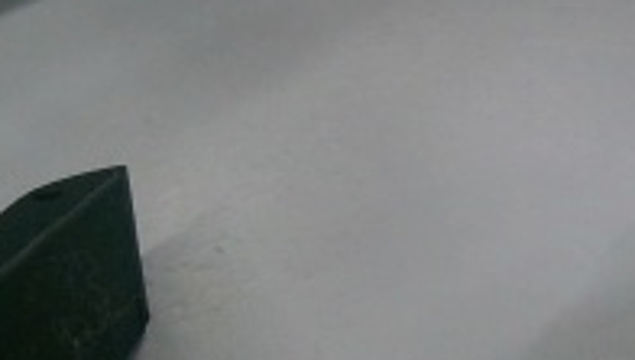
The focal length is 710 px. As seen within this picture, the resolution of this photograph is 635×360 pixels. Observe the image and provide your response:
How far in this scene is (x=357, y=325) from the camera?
0.321ft

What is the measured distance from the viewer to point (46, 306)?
7.3 cm

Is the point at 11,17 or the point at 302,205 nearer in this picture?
the point at 302,205

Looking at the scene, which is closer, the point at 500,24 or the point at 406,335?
the point at 406,335

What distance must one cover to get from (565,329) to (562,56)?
4.8 centimetres

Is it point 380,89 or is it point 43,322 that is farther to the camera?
point 380,89

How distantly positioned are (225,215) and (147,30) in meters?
0.04

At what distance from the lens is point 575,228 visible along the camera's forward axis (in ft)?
0.34

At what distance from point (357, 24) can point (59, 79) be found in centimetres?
5.0

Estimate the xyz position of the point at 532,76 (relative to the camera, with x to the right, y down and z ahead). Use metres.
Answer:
(0.036, -0.017, 0.116)

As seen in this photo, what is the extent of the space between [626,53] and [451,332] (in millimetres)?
59

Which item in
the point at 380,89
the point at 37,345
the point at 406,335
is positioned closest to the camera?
the point at 37,345

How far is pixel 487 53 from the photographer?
4.68 inches

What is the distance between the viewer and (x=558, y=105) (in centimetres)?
11.3

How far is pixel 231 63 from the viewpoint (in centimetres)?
12.2

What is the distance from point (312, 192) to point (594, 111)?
4.8 cm

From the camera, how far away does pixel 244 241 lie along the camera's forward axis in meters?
0.11

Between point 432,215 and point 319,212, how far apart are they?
0.056 ft

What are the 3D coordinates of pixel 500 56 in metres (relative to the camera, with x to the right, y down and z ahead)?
(0.031, -0.021, 0.118)

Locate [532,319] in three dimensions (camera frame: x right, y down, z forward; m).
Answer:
(0.031, 0.020, 0.096)

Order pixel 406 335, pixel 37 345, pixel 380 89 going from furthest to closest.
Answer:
pixel 380 89 > pixel 406 335 > pixel 37 345

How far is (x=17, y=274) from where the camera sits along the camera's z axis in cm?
6.9

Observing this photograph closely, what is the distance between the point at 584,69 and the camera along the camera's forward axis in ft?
0.38
